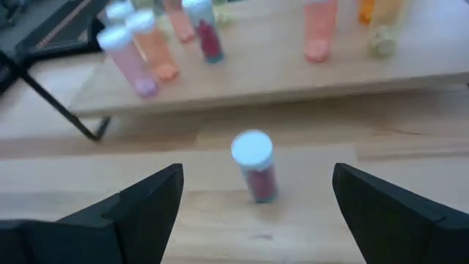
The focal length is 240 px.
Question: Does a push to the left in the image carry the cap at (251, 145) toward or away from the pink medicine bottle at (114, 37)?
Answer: toward

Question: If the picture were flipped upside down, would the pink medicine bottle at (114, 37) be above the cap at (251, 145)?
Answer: no

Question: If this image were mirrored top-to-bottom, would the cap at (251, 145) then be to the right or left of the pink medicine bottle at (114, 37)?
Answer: right

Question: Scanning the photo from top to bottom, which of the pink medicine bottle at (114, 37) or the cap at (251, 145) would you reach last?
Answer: the cap

